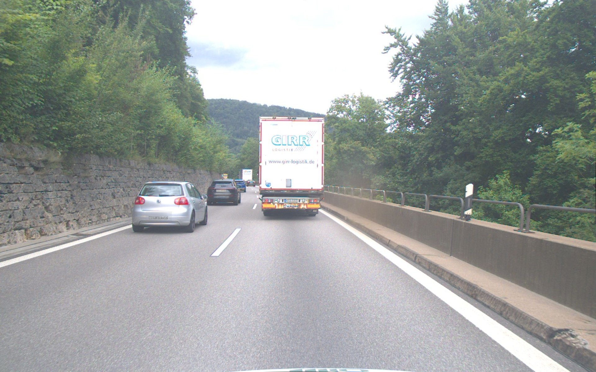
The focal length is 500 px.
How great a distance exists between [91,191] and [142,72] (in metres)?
6.17

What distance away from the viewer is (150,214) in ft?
43.4

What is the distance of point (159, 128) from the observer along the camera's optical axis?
26.3m

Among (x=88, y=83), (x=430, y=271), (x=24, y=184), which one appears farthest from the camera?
(x=88, y=83)

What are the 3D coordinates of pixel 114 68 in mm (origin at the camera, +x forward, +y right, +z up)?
(18597, -6986, 4036)

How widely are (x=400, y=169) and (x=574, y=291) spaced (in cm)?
3548

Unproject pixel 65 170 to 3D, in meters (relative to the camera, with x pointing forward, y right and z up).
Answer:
(14.83, -7.03, 0.34)

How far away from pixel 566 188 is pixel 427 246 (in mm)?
14255

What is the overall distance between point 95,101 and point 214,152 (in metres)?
39.2

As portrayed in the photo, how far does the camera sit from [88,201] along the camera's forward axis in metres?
15.9

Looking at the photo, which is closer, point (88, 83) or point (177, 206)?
point (177, 206)

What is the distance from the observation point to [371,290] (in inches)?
284

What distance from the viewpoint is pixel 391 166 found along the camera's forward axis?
38784 millimetres

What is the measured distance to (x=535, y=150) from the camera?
2575cm

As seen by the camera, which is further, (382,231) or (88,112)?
(88,112)

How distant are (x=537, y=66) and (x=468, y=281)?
1975 centimetres

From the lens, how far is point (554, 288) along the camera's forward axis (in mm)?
6176

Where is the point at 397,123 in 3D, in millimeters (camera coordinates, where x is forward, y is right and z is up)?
(39981, 7560, 4515)

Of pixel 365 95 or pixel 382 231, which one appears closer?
pixel 382 231

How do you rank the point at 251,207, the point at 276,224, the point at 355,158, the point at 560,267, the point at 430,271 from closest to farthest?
the point at 560,267 → the point at 430,271 → the point at 276,224 → the point at 251,207 → the point at 355,158

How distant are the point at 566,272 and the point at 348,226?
1175cm

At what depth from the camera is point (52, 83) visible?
13951mm

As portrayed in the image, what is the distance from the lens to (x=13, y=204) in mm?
11500
